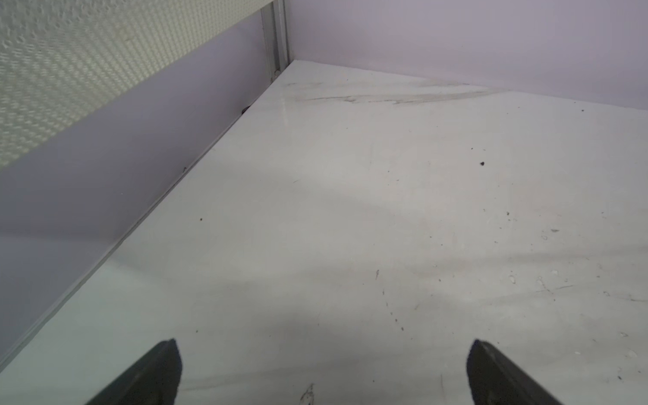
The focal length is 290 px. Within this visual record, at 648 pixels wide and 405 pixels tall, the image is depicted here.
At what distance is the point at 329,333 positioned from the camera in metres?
0.189

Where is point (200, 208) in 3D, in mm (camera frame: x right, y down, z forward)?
(-110, 5, 263)

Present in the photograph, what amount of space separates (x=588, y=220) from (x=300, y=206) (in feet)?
0.803

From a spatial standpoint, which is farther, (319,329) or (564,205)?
(564,205)

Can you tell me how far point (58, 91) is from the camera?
9.9 cm

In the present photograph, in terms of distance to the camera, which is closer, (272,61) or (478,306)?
(478,306)

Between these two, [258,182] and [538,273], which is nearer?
[538,273]

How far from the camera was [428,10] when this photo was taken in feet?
1.250

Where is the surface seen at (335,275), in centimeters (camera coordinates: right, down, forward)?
(0.9, 5.0, 21.5)

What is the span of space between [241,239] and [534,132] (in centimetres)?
33.3

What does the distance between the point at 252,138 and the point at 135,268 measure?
167mm

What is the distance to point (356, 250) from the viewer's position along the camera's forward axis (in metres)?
0.228

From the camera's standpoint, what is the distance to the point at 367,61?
454 millimetres

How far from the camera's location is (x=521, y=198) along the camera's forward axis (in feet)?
0.847

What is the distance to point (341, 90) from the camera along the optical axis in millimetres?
395

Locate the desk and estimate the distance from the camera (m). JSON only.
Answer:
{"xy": [367, 208], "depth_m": 0.256}

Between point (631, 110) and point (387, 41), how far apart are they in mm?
317

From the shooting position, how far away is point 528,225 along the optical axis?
23.8 cm
